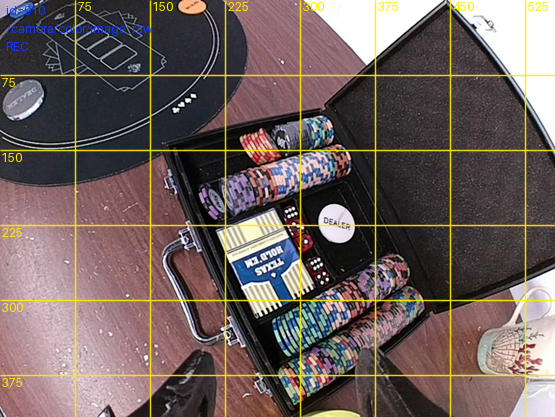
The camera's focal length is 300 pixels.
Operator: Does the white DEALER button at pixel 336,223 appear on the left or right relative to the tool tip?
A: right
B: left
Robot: A: right
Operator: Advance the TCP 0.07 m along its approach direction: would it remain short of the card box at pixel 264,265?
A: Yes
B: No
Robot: A: Yes
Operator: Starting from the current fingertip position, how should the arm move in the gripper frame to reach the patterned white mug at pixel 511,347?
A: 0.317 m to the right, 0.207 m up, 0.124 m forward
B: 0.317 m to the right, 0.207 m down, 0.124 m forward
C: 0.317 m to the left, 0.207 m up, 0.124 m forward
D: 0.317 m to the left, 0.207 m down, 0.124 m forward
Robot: B: 0.317 m to the right, 0.207 m down, 0.124 m forward
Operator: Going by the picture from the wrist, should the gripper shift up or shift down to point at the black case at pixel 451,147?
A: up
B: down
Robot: A: up
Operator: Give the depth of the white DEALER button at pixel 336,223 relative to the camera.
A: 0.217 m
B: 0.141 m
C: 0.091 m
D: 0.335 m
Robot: D: 0.335 m
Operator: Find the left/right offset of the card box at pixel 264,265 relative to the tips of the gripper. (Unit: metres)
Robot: 0.017 m to the left.
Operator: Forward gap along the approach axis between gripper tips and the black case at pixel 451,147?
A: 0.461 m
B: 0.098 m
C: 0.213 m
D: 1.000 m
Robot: C: 0.213 m
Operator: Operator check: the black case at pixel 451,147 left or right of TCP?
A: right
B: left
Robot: A: right
